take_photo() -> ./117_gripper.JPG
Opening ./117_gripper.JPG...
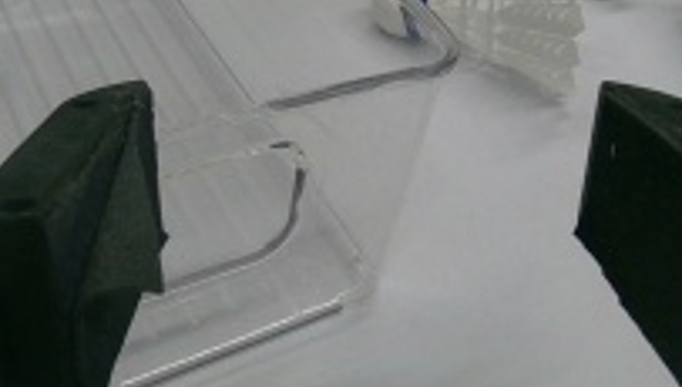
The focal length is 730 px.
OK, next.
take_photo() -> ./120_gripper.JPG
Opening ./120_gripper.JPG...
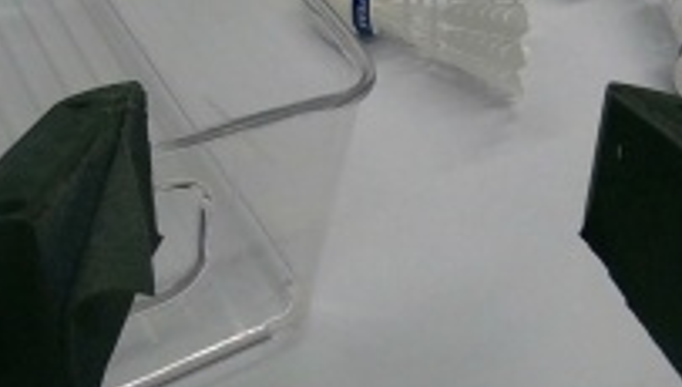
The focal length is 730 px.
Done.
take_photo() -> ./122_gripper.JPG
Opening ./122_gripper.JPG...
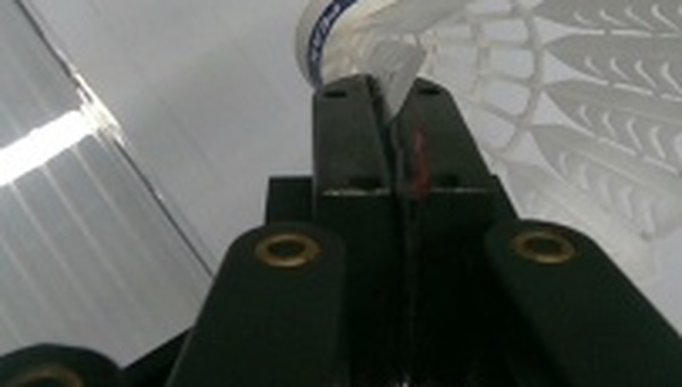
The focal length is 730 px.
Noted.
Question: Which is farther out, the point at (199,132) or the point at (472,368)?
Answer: The point at (199,132)

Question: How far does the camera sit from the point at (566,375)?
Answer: Approximately 62mm

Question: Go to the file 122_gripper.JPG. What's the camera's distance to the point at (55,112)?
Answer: Approximately 218mm

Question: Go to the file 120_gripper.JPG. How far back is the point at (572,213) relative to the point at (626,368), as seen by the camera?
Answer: Approximately 37mm

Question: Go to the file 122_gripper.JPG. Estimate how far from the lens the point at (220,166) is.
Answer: Approximately 219mm

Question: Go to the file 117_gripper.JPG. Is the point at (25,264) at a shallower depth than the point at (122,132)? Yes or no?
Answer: Yes

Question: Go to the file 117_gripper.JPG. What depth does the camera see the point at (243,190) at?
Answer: Approximately 212mm

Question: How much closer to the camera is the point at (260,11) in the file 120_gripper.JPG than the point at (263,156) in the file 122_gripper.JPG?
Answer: 54mm

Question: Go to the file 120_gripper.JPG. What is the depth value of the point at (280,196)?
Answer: Approximately 137mm

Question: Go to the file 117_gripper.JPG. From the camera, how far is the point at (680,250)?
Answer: Approximately 86mm

